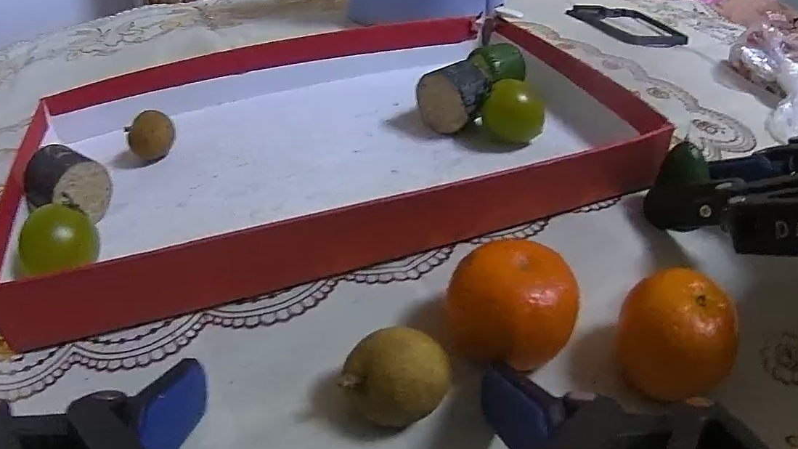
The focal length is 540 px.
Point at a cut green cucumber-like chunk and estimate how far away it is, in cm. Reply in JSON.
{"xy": [498, 60], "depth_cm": 31.2}
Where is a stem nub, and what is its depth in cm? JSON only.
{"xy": [349, 379], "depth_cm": 14.7}
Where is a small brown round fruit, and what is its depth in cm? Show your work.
Pixel: (150, 133)
Opposite edges: (134, 155), (168, 116)
Size in pixels = √((168 - 134)² + (155 - 116)²) = 52 px
Actual size ≈ 2.7 cm
Depth = focal length · actual size / size in pixels = 540 · 2.7 / 52 = 28.0 cm
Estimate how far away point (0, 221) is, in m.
0.20
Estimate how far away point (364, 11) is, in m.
0.47
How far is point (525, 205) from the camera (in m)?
0.22
